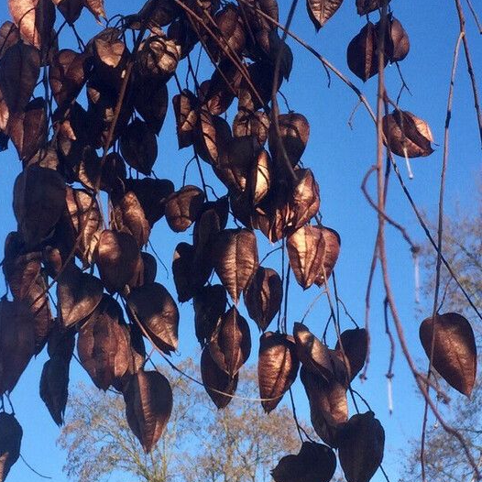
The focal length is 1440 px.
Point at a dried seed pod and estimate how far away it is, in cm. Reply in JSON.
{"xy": [5, 343], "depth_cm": 73.3}
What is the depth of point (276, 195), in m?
0.775
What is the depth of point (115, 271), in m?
0.760
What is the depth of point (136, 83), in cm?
83.4
